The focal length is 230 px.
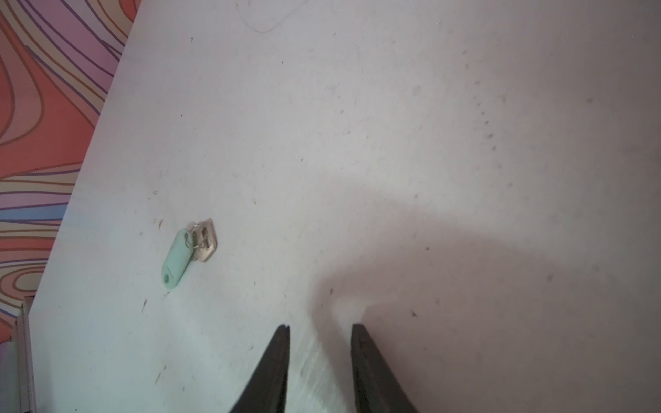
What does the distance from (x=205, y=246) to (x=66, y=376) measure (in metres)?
0.27

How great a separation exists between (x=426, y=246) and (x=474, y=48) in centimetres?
7.9

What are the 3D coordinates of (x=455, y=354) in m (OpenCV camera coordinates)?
(0.048, 0.048, 0.080)

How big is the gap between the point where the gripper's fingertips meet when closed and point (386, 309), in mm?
31

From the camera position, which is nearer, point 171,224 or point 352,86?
point 352,86

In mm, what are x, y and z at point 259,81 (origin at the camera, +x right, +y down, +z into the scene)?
(-42, -85, 168)

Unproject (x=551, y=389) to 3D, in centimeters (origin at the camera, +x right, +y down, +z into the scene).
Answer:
(6.9, 5.0, 6.7)

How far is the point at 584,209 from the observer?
0.231ft

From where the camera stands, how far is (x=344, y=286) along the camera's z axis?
0.11 m

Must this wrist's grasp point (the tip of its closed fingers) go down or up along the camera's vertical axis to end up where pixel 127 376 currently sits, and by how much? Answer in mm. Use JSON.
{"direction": "down", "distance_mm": 81}

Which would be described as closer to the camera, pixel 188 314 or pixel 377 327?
pixel 377 327

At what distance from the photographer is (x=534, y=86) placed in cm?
8.3

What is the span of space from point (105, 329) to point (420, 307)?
29.4cm

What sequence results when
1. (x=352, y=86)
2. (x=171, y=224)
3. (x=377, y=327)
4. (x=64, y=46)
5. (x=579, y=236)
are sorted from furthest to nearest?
(x=64, y=46) > (x=171, y=224) > (x=352, y=86) > (x=377, y=327) > (x=579, y=236)

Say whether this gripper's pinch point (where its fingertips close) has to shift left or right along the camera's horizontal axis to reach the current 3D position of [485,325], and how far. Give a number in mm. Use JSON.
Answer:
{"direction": "right", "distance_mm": 58}

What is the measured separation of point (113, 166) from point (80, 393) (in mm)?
234

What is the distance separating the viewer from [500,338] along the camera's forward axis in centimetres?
7.5

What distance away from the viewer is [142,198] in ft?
0.77

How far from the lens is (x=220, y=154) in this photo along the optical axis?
177 mm

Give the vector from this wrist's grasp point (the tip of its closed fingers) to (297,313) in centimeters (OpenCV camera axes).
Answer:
(-0.9, 0.0, 2.2)

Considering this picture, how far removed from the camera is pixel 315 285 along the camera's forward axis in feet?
0.37

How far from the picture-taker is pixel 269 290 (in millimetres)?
128

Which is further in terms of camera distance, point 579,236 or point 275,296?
point 275,296

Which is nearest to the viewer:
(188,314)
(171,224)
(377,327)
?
(377,327)

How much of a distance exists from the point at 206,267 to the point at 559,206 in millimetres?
182

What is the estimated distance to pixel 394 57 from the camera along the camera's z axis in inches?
4.48

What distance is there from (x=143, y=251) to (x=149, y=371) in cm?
9.3
